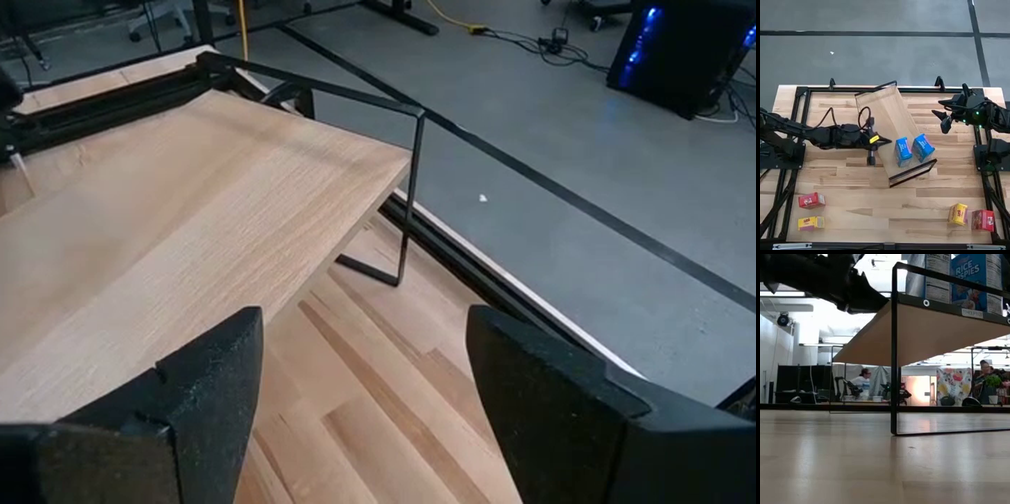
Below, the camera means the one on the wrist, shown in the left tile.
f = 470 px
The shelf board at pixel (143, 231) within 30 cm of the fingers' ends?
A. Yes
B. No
A
